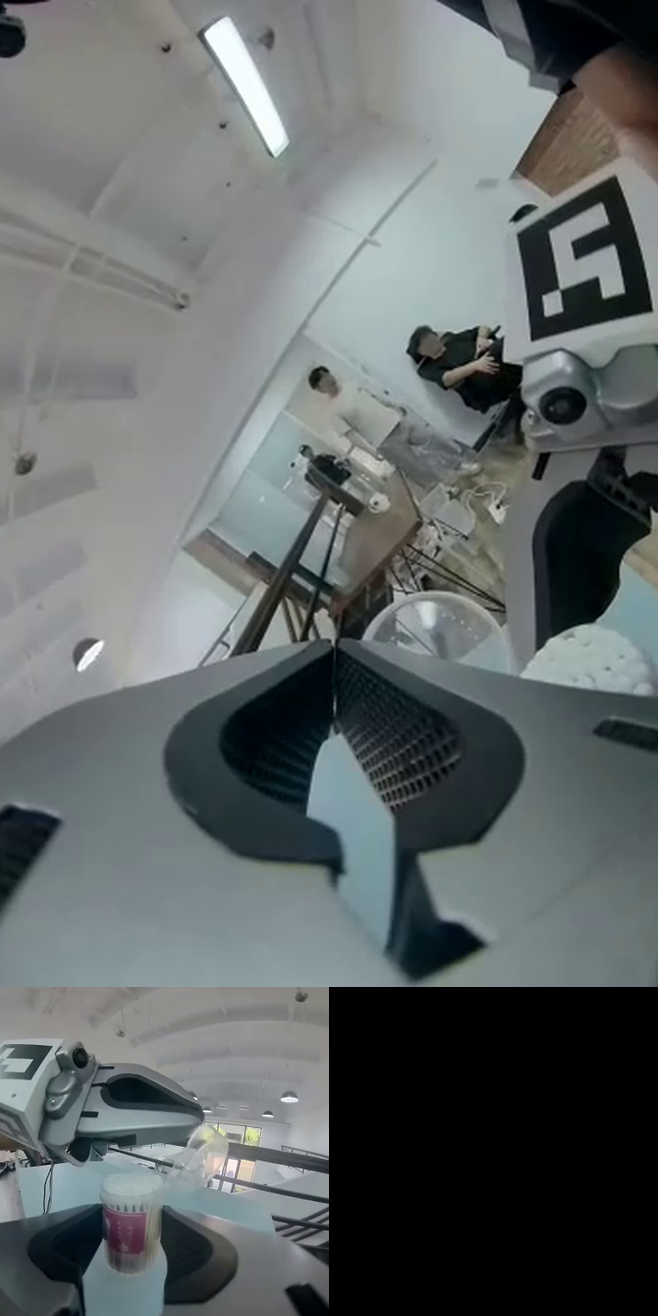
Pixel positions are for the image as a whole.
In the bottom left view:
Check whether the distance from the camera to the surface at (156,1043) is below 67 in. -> no
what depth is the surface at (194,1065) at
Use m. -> 4.401 m from the camera.
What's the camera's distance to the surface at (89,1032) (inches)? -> I'd estimate 89.7 in.
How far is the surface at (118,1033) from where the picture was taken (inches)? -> 75.1 in.
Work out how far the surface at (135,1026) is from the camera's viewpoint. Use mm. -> 2549 mm from the camera.
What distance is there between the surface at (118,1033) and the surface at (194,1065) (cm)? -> Best guess: 334.0 cm.
